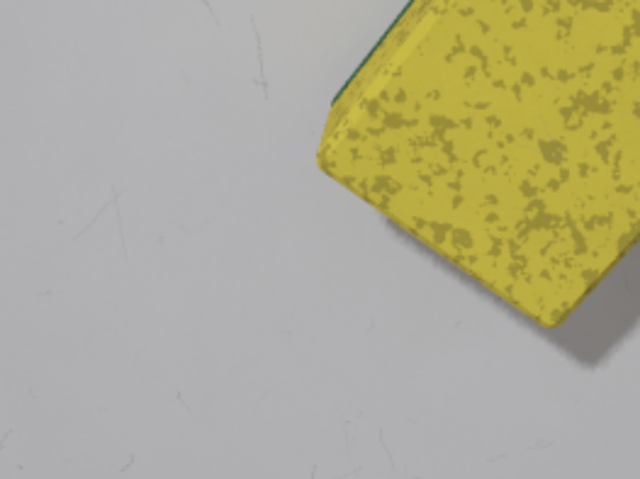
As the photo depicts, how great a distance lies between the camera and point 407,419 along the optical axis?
14.12 inches

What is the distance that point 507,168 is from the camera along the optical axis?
28.9 cm

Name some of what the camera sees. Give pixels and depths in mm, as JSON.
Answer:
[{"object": "sponge", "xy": [585, 47], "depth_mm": 276}]

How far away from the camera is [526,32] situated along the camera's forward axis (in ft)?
0.91

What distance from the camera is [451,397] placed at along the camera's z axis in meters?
0.35
